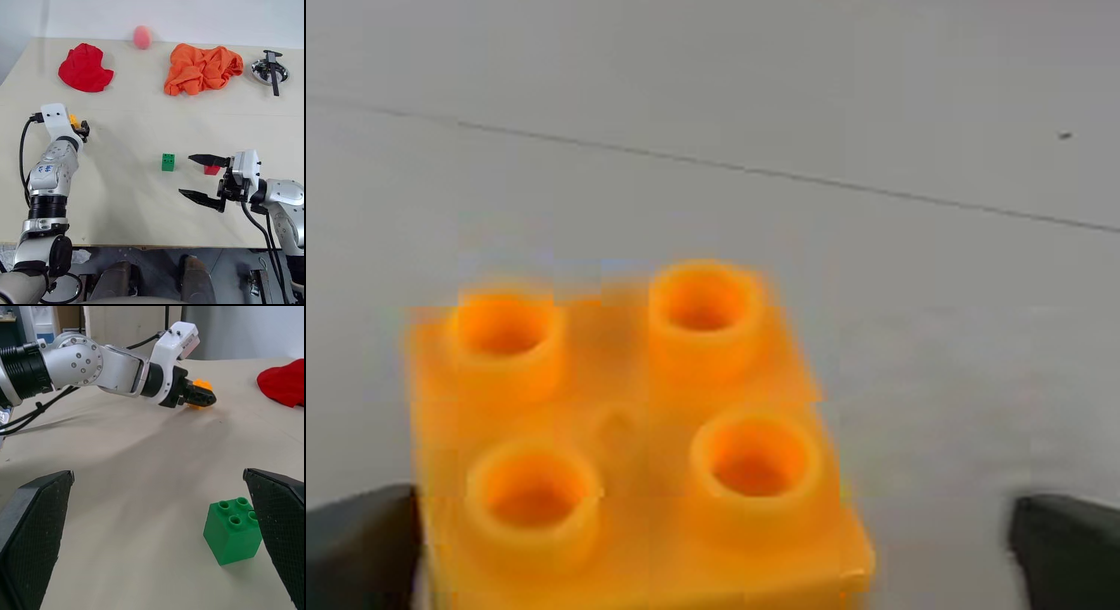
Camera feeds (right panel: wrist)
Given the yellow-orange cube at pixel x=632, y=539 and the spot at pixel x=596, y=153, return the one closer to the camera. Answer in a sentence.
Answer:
That's the yellow-orange cube at pixel x=632, y=539.
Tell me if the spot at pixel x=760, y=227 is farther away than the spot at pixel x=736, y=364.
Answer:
yes
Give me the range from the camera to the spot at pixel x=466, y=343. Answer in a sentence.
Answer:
I'd say 97 millimeters.
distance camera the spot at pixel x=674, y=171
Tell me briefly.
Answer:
Estimated at 173 millimeters.
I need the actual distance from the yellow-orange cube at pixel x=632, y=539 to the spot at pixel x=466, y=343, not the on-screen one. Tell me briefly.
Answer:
approx 24 millimeters
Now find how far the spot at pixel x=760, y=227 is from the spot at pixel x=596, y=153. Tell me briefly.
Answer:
Best guess: 28 millimeters.
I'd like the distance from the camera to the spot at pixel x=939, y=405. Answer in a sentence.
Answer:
I'd estimate 142 millimeters.
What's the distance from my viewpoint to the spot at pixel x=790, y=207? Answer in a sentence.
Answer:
Its depth is about 169 millimeters.
